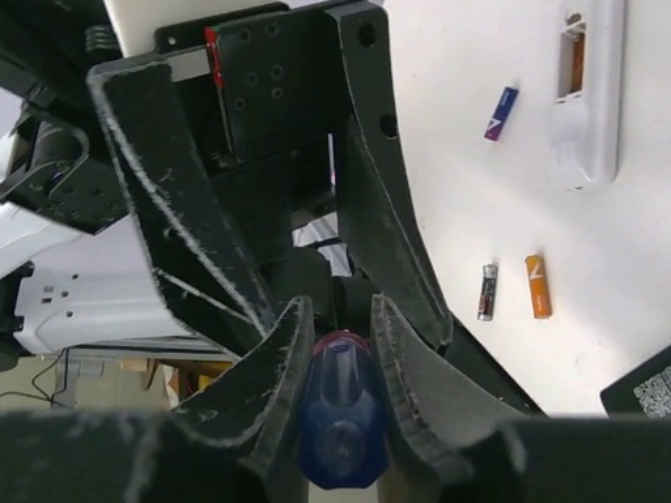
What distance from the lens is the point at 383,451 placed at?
8.7cm

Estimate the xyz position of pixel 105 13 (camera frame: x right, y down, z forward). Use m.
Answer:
(-0.093, -0.096, 0.228)

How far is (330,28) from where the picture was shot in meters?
0.193

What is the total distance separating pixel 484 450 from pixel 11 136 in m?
0.350

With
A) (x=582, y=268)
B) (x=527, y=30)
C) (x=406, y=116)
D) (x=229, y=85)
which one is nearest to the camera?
(x=229, y=85)

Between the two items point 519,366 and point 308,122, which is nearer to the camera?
point 308,122

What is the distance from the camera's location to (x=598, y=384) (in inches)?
13.12

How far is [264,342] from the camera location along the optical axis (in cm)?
10.7

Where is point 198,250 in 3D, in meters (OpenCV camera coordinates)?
(-0.042, 0.000, 0.175)

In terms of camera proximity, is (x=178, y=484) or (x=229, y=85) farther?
(x=229, y=85)

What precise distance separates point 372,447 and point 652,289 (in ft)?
0.903

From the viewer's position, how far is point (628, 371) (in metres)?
0.315

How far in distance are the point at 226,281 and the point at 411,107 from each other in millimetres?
451

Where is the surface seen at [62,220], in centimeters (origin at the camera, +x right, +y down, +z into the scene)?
(-15.2, -1.8, 31.6)

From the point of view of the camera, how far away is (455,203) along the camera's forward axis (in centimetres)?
49.0

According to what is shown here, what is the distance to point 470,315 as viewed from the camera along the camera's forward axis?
452 mm

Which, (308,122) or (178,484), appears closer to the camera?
(178,484)

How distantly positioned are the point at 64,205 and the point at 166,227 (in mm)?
138

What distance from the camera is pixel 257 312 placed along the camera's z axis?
175 millimetres

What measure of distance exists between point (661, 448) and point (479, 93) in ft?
1.570

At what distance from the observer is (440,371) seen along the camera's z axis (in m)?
0.093

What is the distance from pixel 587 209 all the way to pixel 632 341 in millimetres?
87

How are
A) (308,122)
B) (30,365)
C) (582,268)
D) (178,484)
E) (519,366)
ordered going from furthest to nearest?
(30,365) > (519,366) > (582,268) > (308,122) > (178,484)
